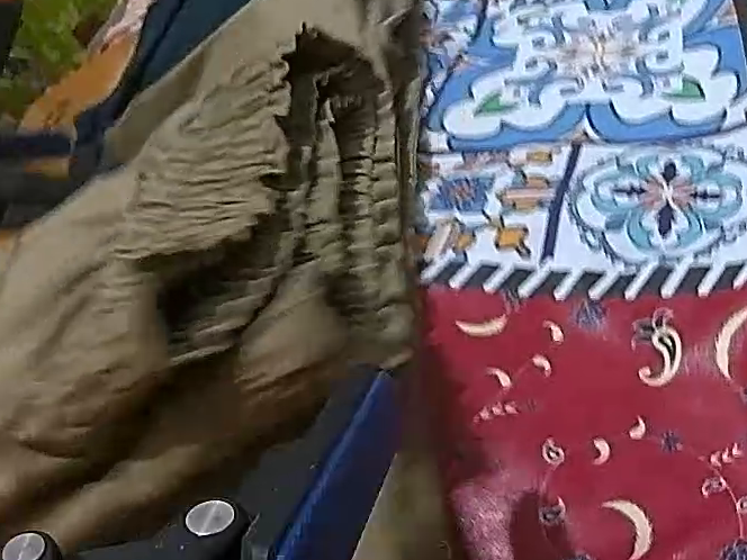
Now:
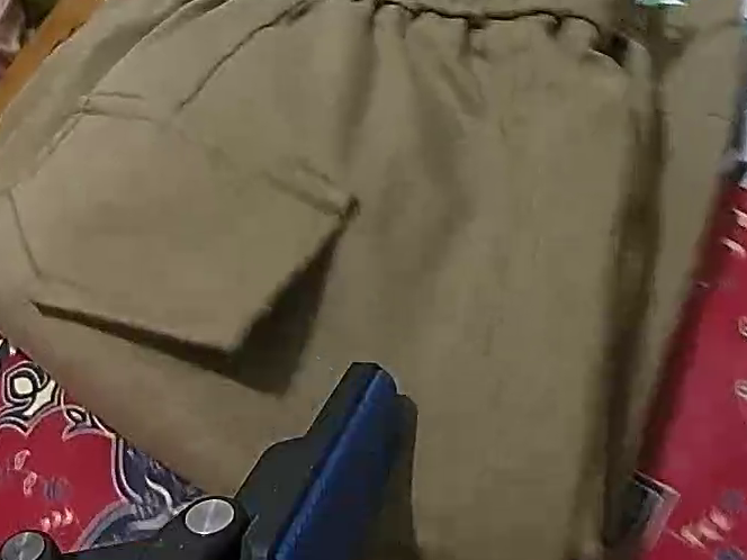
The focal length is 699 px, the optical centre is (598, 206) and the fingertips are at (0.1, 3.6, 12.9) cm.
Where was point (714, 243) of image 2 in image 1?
[525, 362]
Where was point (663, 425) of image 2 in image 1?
[472, 552]
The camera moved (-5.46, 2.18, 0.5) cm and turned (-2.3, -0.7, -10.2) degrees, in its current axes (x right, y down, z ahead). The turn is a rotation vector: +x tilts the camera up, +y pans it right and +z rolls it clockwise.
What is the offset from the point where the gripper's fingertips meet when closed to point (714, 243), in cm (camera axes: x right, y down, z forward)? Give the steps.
Match in image 1: (525, 362)
Lens distortion: small
Corrected for the turn = (525, 362) rotated by (2.3, 0.7, 10.2) degrees = (510, 318)
Parallax in x = 510 - 714 = -204 px
Pixels from centre = 510 - 598 = -88 px
Depth = (focal length × move right - pixels from centre × move ahead) / parallax = (699 × (-5.46) - (-88) × 0.5) / (-204) = (-3816.54 - (-44)) / (-204) = -3772.54 / (-204) = 18.5 cm
Right of the camera = (x - centre x) × depth / focal length = (714 - 598) × 18.5 / 699 = 3.1 cm
Down from the camera = (y - centre y) × depth / focal length = (243 - 206) × 18.5 / 699 = 1.0 cm
From the fingertips = (right, down, depth) - fingertips = (3.1, 1.0, 18.5) - (0.1, 3.6, 12.9) = (3.0, -2.6, 5.6) cm
If I closed now, would that point be between the fingertips? no
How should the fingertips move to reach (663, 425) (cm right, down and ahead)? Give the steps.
Match in image 1: (472, 552)
Lens distortion: too large to triangulate
Estimated depth ≈ 14.4 cm
Right of the camera ≈ 1.4 cm
Down from the camera ≈ 4.7 cm
From the fingertips = (right, down, depth) - fingertips = (1.4, 4.7, 14.4) - (0.1, 3.6, 12.9) = (1.3, 1.1, 1.5) cm
If I closed now, would that point be between the fingertips? maybe
